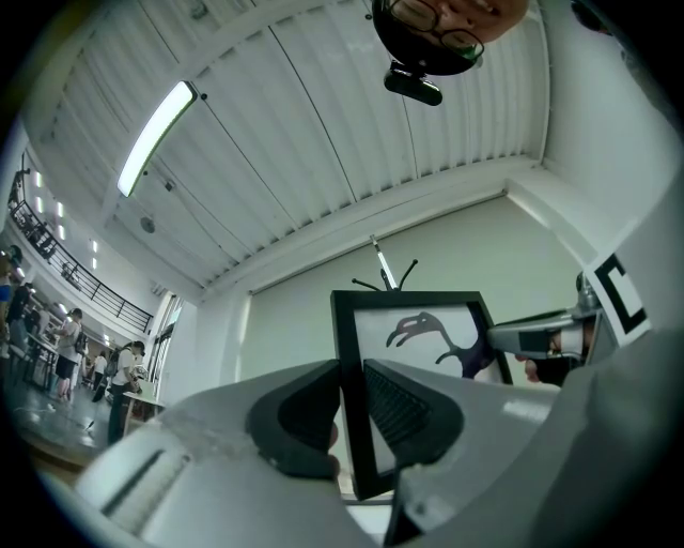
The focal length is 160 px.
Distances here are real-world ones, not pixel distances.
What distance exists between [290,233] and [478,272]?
6.162 ft

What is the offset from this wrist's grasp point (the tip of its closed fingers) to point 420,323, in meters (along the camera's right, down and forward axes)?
(0.060, -0.011, 0.025)

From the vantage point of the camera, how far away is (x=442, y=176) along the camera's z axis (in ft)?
4.495

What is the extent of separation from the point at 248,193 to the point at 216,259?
3.653 feet

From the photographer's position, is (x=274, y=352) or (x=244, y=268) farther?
(x=244, y=268)

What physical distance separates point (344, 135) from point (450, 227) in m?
1.264

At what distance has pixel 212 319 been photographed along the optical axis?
5.632 feet

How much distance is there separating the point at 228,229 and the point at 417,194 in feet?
6.759

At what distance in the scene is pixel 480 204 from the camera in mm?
1352

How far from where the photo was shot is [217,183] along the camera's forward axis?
1.147 meters

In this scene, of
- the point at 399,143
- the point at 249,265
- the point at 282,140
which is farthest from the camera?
the point at 249,265

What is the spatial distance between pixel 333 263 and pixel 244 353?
1368 millimetres

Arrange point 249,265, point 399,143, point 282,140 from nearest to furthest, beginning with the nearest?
1. point 282,140
2. point 399,143
3. point 249,265

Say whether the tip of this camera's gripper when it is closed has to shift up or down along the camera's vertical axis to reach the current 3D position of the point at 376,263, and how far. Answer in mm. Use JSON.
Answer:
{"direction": "up", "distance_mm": 176}

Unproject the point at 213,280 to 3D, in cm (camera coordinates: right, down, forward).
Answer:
(-206.2, 5.7, 209.4)

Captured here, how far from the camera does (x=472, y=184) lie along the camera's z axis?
1.288m

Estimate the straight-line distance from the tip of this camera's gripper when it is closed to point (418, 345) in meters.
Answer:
0.057

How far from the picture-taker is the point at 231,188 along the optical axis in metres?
1.229

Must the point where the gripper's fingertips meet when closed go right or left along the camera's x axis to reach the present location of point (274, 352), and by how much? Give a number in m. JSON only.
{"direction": "left", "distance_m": 0.665}

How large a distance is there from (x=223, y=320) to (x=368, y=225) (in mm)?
1944

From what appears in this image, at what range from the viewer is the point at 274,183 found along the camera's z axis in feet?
4.268

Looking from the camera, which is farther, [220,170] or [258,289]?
[258,289]

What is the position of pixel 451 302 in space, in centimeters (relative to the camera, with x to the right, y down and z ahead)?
(11.1, 2.6, 15.1)

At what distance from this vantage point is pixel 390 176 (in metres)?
1.423

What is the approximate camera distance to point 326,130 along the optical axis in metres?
1.033

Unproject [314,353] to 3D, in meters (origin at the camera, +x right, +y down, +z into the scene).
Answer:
(-0.244, 0.603, 1.186)

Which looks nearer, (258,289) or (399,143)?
(399,143)
